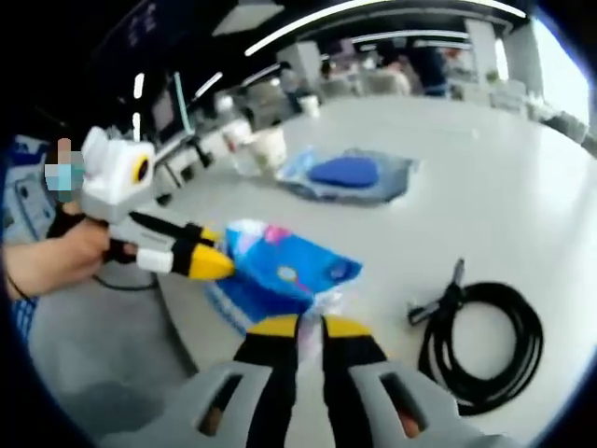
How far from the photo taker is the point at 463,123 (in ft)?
1.172

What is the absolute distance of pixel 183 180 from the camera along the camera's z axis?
62.76 inches

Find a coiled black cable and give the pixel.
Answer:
[485, 336]

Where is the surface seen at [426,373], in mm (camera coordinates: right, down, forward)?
(77, 94, 83)

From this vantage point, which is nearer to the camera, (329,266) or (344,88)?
(329,266)

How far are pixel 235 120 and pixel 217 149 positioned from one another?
1.766m

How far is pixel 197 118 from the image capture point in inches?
146.62

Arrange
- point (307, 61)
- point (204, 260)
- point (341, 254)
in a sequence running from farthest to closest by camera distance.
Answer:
point (307, 61)
point (341, 254)
point (204, 260)

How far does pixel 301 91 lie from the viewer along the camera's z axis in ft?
9.862

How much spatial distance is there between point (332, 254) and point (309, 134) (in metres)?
0.454

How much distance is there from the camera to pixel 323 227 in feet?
0.718

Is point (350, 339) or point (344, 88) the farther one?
point (344, 88)

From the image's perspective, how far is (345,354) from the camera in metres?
0.066

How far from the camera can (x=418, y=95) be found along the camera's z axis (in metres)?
1.789

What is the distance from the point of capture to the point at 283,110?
3.522 m

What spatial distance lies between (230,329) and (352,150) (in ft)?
1.035

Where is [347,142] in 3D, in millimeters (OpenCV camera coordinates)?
(86, -184, 394)

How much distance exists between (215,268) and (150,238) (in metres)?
0.065
